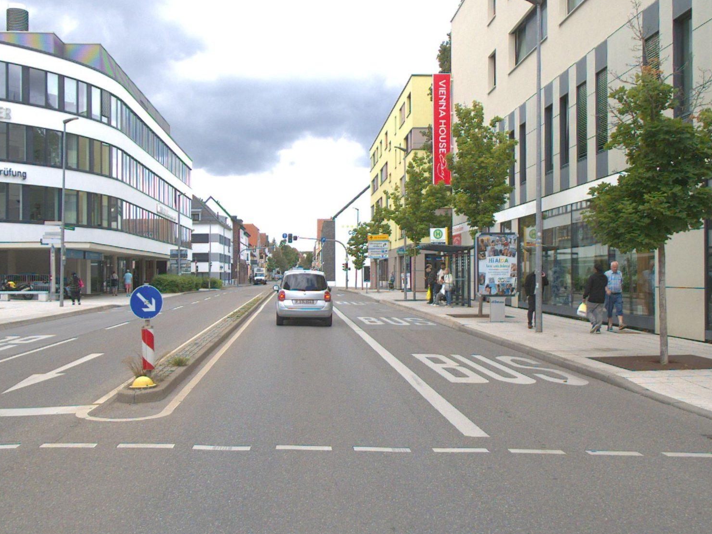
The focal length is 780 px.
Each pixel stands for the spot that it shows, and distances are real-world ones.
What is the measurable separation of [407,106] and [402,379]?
53.1 metres

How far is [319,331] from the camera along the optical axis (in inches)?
807

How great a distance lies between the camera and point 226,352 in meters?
14.7

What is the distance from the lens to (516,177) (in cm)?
3140

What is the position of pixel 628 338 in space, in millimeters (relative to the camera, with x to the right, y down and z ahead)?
(6110, 1529, 17742)

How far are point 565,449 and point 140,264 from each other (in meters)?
65.8

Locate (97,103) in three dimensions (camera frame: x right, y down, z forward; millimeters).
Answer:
(-18590, -11225, 55392)

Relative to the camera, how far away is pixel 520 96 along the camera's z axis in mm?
30937

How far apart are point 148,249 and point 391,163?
77.1ft

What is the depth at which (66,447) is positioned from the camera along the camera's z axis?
263 inches

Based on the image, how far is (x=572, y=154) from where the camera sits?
82.4 feet

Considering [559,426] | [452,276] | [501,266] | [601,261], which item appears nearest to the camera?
[559,426]

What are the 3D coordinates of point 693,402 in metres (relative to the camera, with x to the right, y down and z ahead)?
(4.14, 1.58, 9.73)

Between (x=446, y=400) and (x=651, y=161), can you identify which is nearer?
(x=446, y=400)

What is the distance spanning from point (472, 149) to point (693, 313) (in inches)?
404

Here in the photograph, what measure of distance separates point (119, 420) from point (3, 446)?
1.35 m

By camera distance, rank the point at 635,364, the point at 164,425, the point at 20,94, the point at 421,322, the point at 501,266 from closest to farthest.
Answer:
the point at 164,425, the point at 635,364, the point at 501,266, the point at 421,322, the point at 20,94

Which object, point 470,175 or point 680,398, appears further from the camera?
point 470,175

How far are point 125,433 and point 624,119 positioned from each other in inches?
415

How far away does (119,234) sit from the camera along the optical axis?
192ft

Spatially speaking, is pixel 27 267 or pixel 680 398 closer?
pixel 680 398

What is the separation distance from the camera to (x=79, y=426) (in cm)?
766

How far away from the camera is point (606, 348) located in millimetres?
15726
